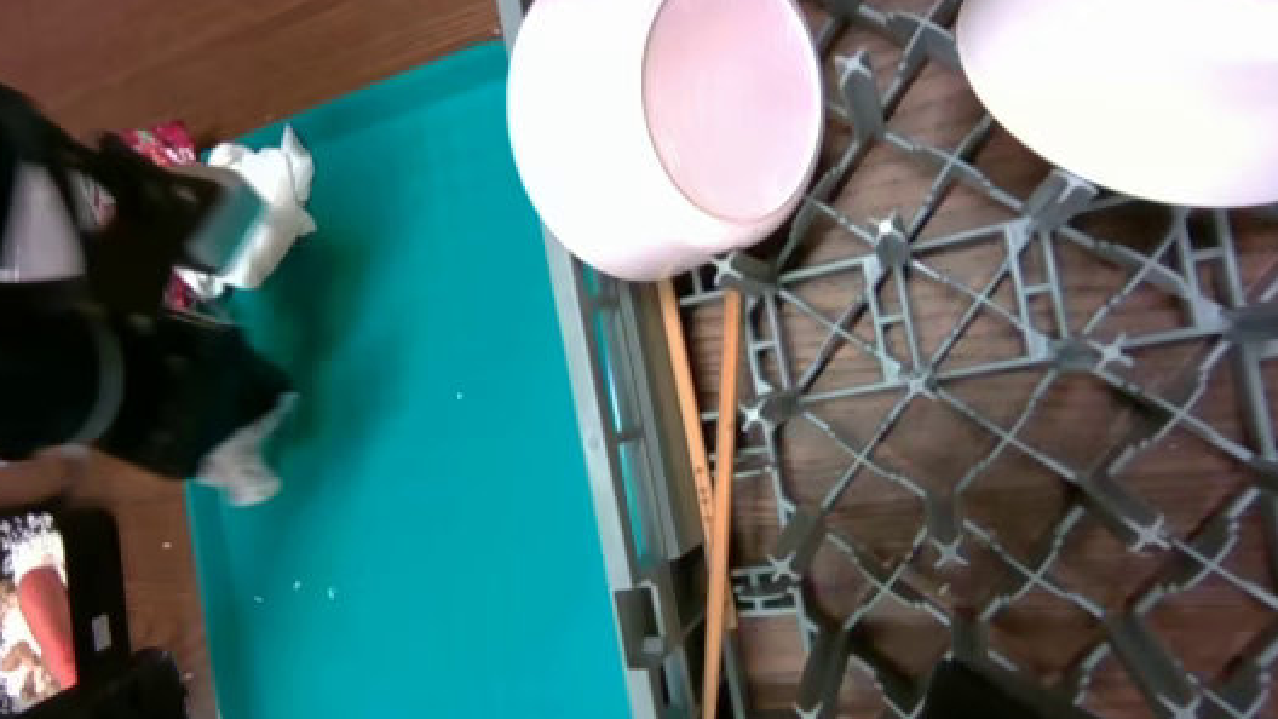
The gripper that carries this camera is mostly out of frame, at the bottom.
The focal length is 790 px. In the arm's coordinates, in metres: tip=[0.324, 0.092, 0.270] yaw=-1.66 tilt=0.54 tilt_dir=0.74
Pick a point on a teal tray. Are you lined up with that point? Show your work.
Teal tray: at (422, 688)
Where the gripper would land: (813, 443)
Gap right in the image ≈ -0.209 m
Gap up in the image ≈ -0.151 m
Image right, in the arm's axes = (cos(yaw), sin(yaw)) = (cos(-1.66), sin(-1.66)) = (-0.089, -0.996)
Image up, in the arm's axes = (-sin(yaw), cos(yaw)) = (0.996, -0.089)
Move = gap right × image right + gap up × image up = -0.209 × (-0.089, -0.996) + (-0.151) × (0.996, -0.089) = (-0.132, 0.222) m
Target = tip + move = (0.324, 0.092) + (-0.132, 0.222) = (0.192, 0.314) m
Length of the move = √((-0.132)² + 0.222²) = 0.258 m
Lined up (within 0.02 m)? 0.258 ≥ 0.02, so no
